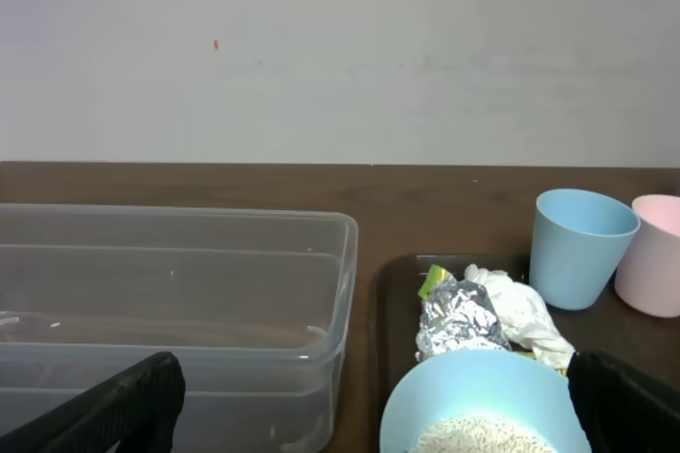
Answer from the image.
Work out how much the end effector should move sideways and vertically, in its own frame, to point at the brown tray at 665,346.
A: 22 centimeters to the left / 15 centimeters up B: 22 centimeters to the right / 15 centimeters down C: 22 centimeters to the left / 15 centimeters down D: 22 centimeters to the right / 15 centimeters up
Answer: B
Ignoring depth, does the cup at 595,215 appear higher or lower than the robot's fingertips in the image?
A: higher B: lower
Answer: A
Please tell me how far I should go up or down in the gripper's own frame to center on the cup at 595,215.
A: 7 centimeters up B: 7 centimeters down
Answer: B
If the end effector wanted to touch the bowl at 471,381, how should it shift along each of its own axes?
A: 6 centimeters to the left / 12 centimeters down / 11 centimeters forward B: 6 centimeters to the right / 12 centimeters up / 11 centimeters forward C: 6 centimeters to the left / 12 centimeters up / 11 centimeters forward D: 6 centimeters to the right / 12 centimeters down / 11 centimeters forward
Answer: D
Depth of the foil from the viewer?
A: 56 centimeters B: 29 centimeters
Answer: B
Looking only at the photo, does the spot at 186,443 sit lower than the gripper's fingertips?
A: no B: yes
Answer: B
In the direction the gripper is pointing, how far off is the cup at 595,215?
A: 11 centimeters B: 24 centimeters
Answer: B
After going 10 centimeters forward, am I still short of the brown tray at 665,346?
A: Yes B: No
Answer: A
